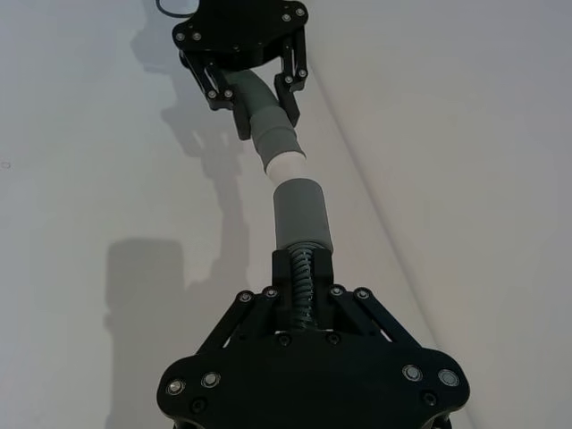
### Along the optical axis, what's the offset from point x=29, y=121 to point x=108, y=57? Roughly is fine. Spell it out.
Ninety-nine millimetres

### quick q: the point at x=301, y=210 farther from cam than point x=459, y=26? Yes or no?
No

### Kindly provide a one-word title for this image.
Robotics

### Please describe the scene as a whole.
A black mechanical gripper at the bottom of the view and a similar one at the top are positioned at either end of a grey tubular object with a white section. The background is plain and pale, and soft shadows fall on the left side.

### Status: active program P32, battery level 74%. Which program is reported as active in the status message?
Program P32

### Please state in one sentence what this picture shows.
Two black robotic grippers face each other above a pale surface, with a grey and white tubular object between them.

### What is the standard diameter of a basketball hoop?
A standard basketball hoop has an inside diameter of about 45.7 centimetres (18 inches).

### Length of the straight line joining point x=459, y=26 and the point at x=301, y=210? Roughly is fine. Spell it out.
Four hundred sixty-one millimetres

